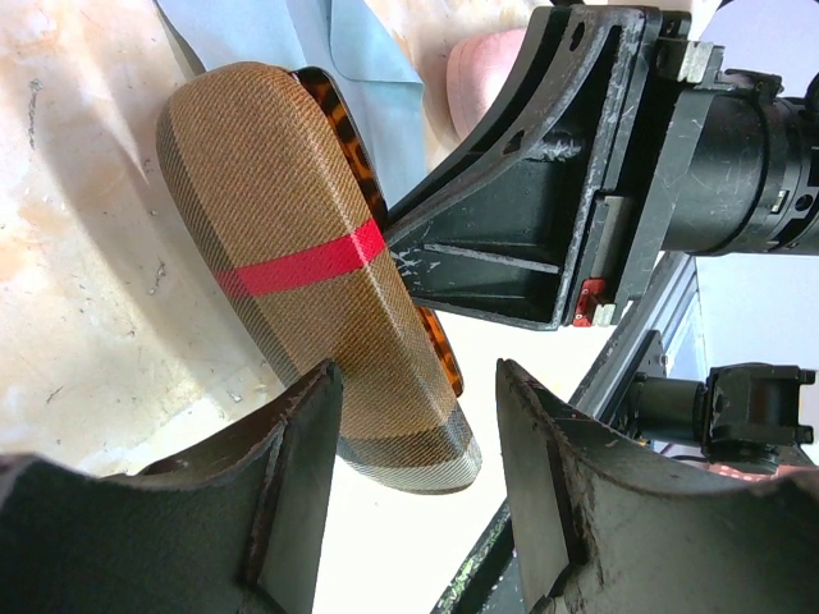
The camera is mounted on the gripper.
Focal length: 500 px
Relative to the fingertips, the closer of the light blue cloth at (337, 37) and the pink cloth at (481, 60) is the light blue cloth.
